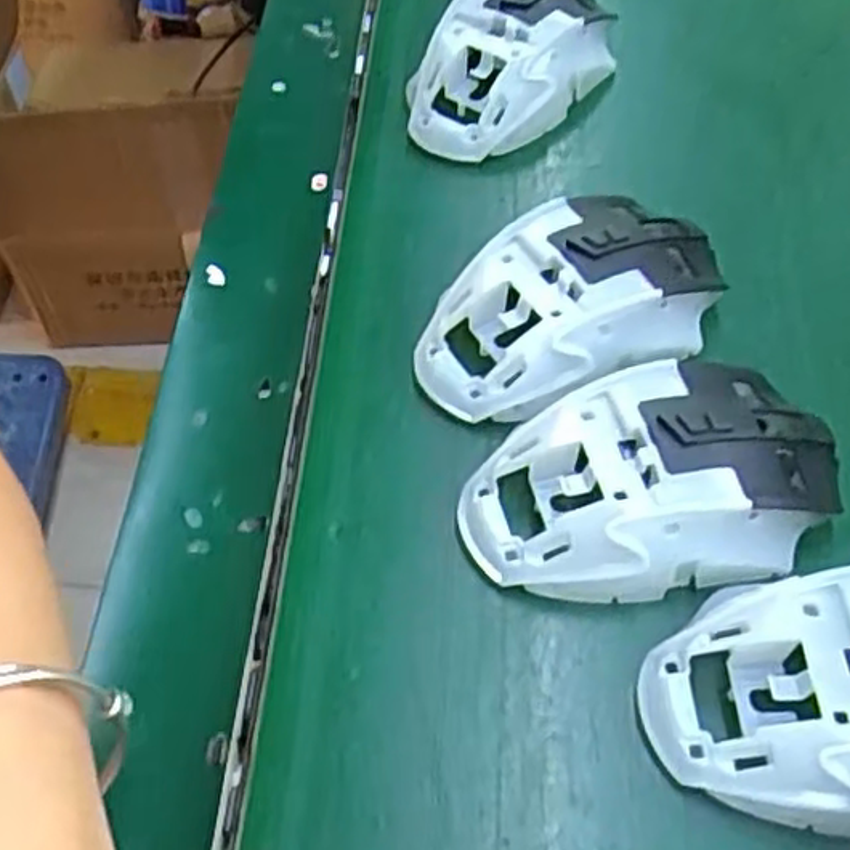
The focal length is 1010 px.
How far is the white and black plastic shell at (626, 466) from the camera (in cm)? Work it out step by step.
Edge pixels: (456, 519), (835, 446)
Real size ≈ 11.9 cm
Size in the image = √((835 - 456)² + (519 - 446)²) = 386 px
Distance = focal length · real size / size in the image = 1010 · 11.9 / 386 = 31.1 cm
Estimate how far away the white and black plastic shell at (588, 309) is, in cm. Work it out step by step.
Edge pixels: (413, 366), (714, 251)
Real size ≈ 11.3 cm
Size in the image = √((714 - 413)² + (366 - 251)²) = 322 px
Distance = focal length · real size / size in the image = 1010 · 11.3 / 322 = 35.4 cm
